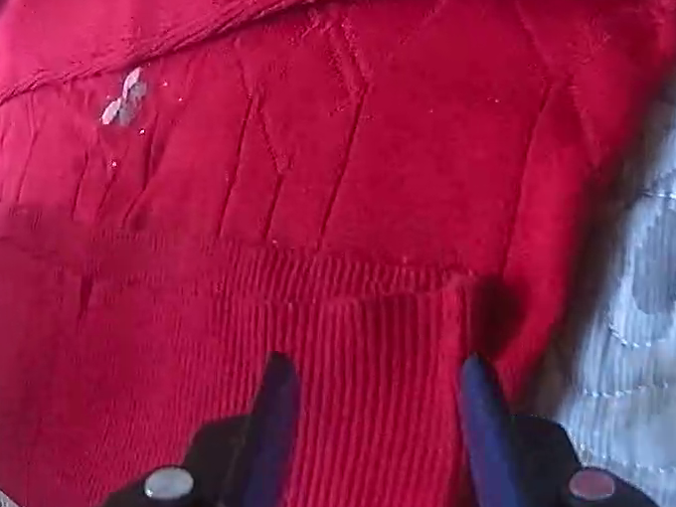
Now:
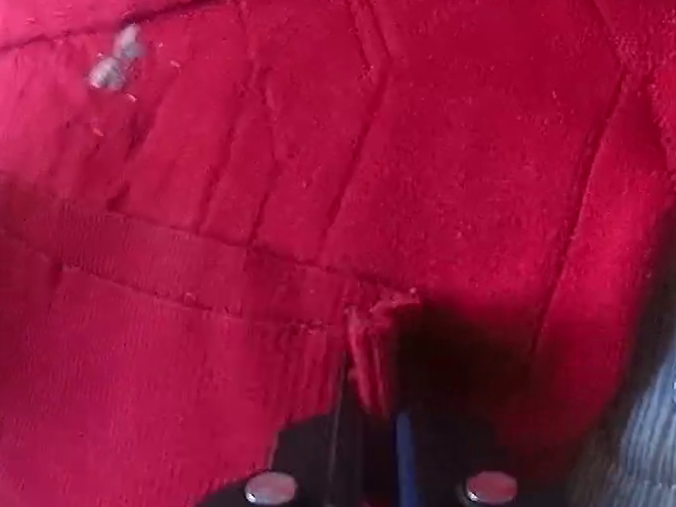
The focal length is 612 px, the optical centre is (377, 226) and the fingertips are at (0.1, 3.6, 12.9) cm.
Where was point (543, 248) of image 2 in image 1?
[496, 220]
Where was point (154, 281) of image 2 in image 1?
[180, 283]
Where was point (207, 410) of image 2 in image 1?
[239, 382]
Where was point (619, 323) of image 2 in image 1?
[560, 272]
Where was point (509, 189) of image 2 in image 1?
[466, 177]
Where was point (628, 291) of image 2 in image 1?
[564, 247]
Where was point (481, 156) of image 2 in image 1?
[443, 152]
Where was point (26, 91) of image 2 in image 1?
[40, 133]
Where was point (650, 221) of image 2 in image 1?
[577, 191]
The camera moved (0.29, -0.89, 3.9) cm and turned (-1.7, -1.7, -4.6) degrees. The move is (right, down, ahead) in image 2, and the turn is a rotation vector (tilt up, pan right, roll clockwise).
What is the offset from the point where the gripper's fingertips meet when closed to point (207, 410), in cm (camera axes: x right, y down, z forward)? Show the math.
In image 1: (239, 382)
Lens distortion: too large to triangulate
Estimated depth ≈ 16.5 cm
Right of the camera ≈ -4.9 cm
Down from the camera ≈ 5.3 cm
Offset = (right, down, depth) - fingertips = (-4.9, 5.3, 16.5) - (0.1, 3.6, 12.9) = (-5.0, 1.7, 3.6) cm
Between the fingers? no
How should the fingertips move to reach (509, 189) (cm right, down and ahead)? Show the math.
In image 1: (466, 177)
Lens distortion: too large to triangulate
Estimated depth ≈ 13.2 cm
Right of the camera = (x - centre x) × depth / focal length = (509 - 377) × 13.2 / 612 = 2.8 cm
Down from the camera = (y - centre y) × depth / focal length = (189 - 226) × 13.2 / 612 = -0.8 cm
Offset = (right, down, depth) - fingertips = (2.8, -0.8, 13.2) - (0.1, 3.6, 12.9) = (2.7, -4.4, 0.3) cm
Between the fingers? no
